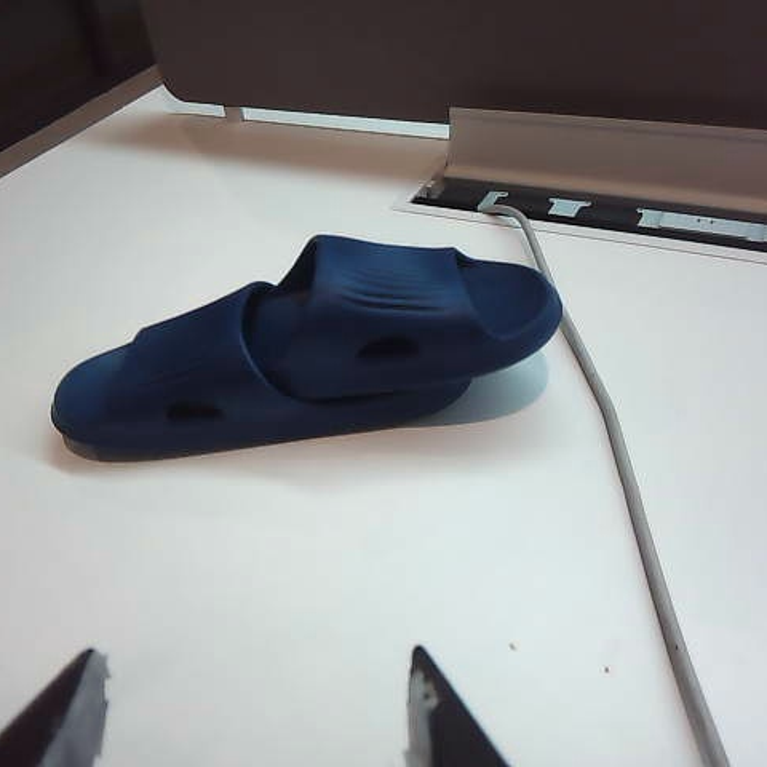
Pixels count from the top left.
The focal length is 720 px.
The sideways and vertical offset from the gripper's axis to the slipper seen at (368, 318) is 0.027 m right and 0.103 m down.
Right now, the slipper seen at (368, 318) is 0.326 m from the gripper tips.
